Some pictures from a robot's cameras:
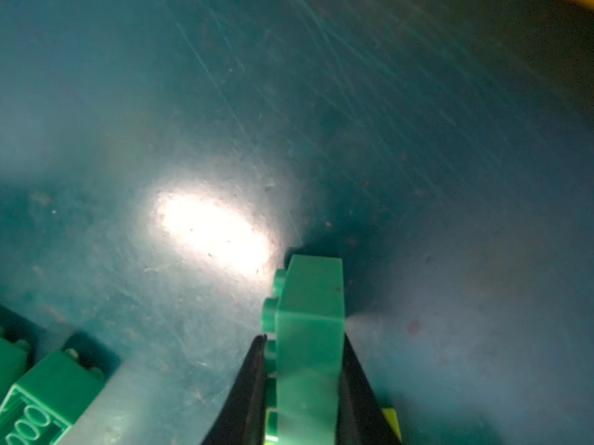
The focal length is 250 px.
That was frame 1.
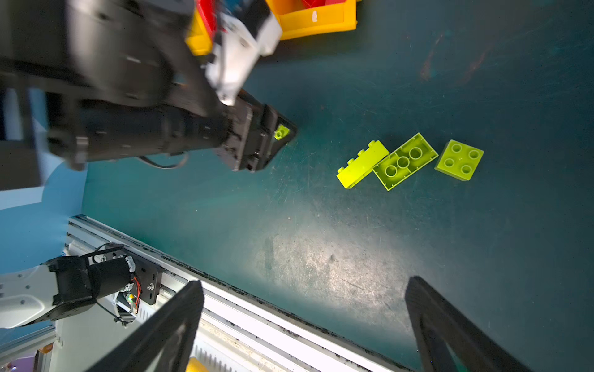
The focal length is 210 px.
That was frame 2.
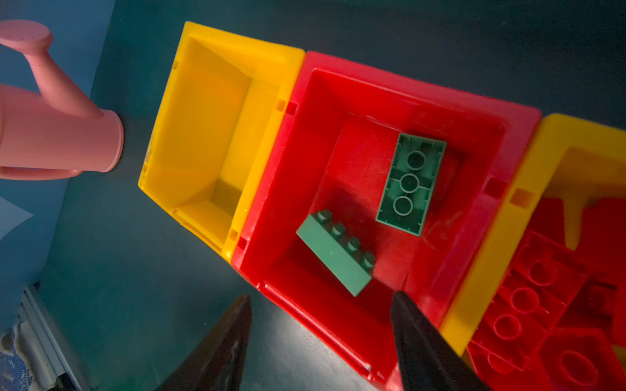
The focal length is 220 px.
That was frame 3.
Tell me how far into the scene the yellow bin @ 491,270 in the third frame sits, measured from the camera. Along the camera's viewing axis, the yellow bin @ 491,270 in the third frame is 4.0 inches out.
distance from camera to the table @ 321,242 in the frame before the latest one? Looking through the camera, the table @ 321,242 in the frame before the latest one is about 11.7 inches away.
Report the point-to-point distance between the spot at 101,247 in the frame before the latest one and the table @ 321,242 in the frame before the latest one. The estimated distance from the table @ 321,242 in the frame before the latest one to the spot at 101,247 in the frame before the latest one is 19.2 inches.
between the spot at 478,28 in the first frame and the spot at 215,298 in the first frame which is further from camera As for the spot at 478,28 in the first frame and the spot at 215,298 in the first frame, the farther away is the spot at 215,298 in the first frame.
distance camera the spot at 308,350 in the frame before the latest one The distance between the lens and the spot at 308,350 in the frame before the latest one is 11.4 inches.
